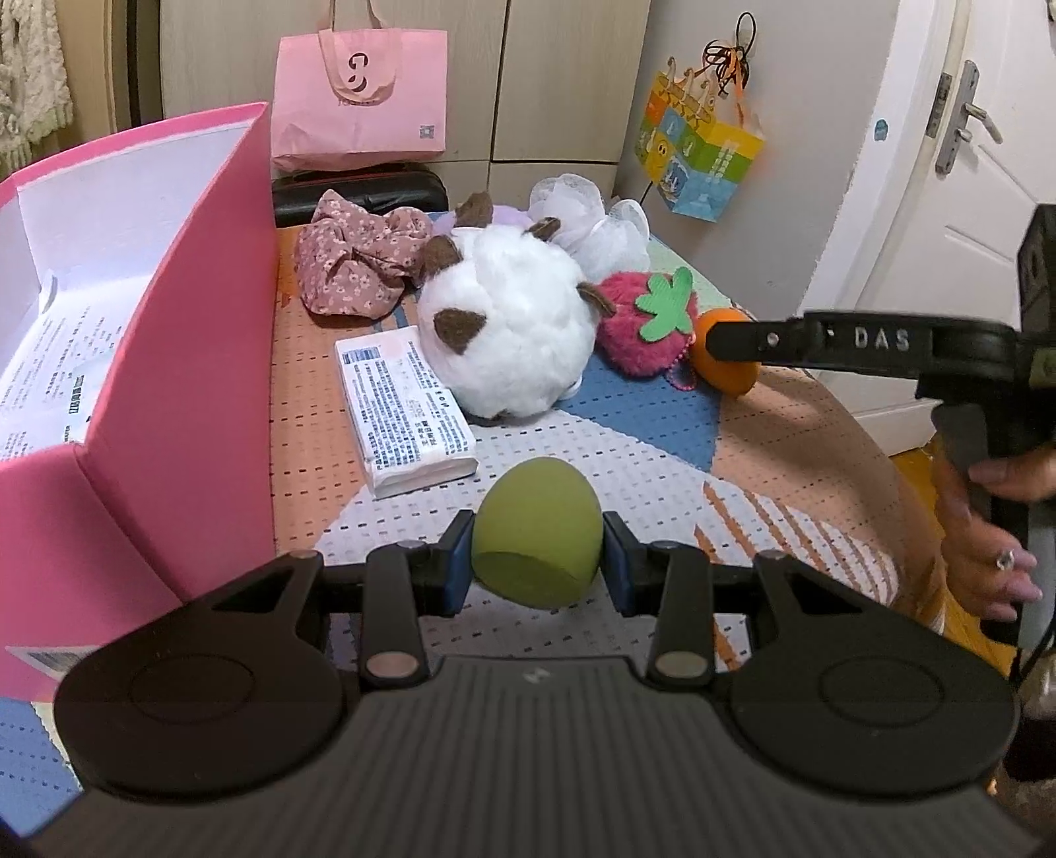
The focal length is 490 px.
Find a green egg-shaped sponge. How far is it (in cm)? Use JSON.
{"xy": [536, 528], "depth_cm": 12.7}
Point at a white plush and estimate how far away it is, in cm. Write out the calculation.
Pixel: (529, 352)
Opposite edges: (423, 286), (585, 364)
Size in the image = √((585 − 423)² + (364 − 286)²) = 180 px
Actual size ≈ 7.2 cm
Depth = focal length × actual size / size in the image = 490 × 7.2 / 180 = 19.6 cm
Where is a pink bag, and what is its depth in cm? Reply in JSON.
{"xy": [361, 99], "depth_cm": 69.4}
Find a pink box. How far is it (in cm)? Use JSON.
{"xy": [137, 507], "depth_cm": 5.4}
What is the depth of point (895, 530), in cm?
19.2
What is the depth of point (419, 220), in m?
0.280
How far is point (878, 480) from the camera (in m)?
0.217
